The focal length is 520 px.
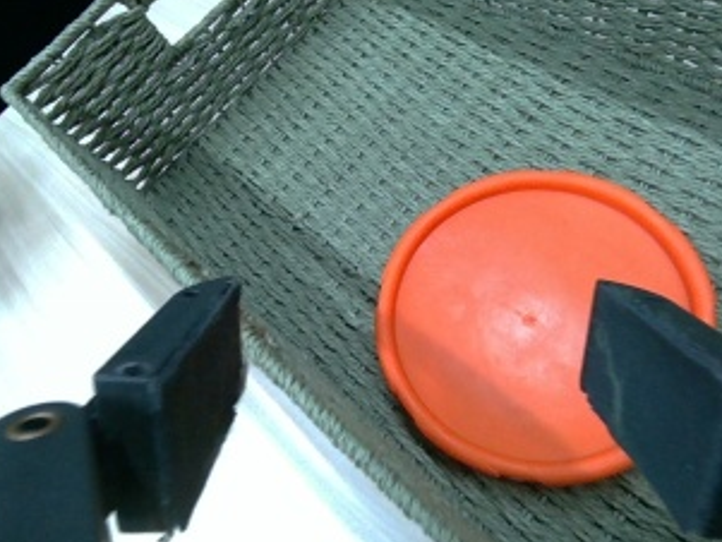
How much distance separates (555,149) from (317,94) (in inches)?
6.57

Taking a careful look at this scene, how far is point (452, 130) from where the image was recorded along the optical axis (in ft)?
1.056

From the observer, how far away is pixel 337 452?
0.268 meters

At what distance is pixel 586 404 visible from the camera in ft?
0.749

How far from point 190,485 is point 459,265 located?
0.208 m

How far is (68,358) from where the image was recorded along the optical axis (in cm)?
34.8

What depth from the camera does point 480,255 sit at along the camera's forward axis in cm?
26.5

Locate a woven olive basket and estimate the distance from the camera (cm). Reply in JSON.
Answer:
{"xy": [152, 92], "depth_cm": 33.5}

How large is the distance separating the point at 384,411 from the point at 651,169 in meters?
0.190

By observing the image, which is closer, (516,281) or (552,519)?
(552,519)

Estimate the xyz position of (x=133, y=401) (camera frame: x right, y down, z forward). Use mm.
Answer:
(-29, 16, 66)

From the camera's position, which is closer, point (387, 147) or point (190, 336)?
point (190, 336)

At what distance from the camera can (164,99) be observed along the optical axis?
1.124 ft

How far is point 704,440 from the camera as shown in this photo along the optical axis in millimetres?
69

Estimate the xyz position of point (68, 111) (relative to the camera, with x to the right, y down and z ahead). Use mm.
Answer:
(-174, -95, 308)

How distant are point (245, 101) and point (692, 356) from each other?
364 mm

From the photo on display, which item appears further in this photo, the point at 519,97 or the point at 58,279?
the point at 58,279

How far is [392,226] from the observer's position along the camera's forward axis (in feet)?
1.011

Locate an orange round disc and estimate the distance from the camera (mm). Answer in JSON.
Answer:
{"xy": [543, 320], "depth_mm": 247}
